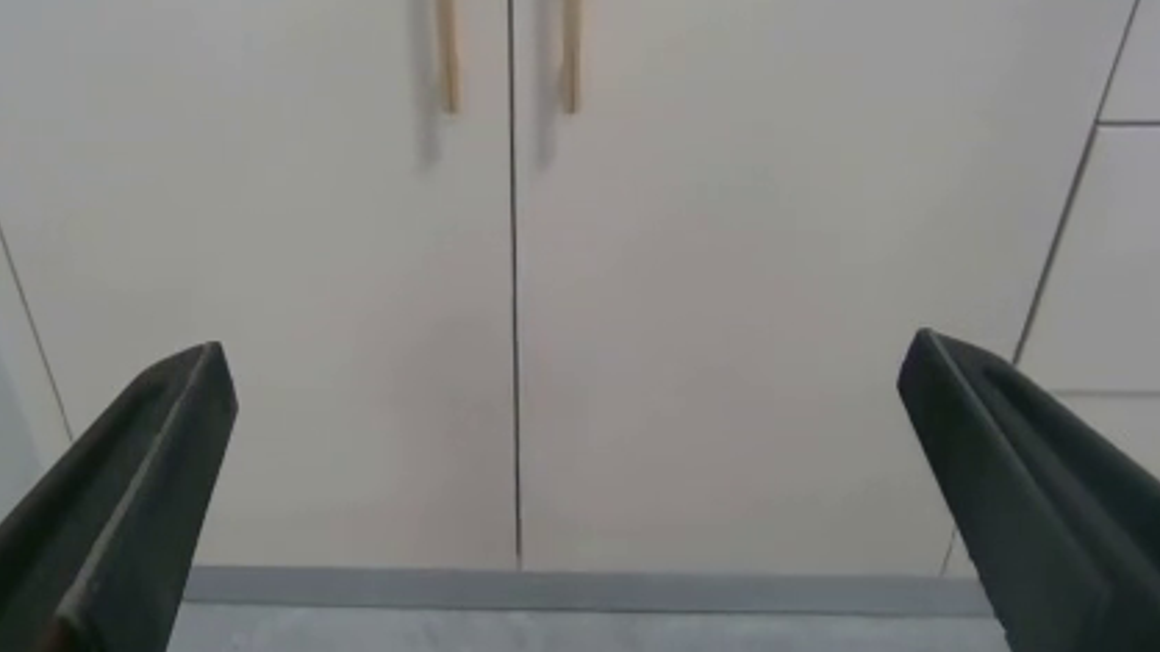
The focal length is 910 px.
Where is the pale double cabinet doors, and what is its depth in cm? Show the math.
Position in the image: (786, 228)
Edge pixels: (6, 235), (1050, 235)
Apparent span = 1050 - 6 = 1044 px
True span ~ 80.0 cm
Depth = focal length * true span / apparent span = 910 * 80.0 / 1044 = 69.7 cm
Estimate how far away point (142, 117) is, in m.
0.644
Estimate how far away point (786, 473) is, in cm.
82.6
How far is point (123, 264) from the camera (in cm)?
71.4
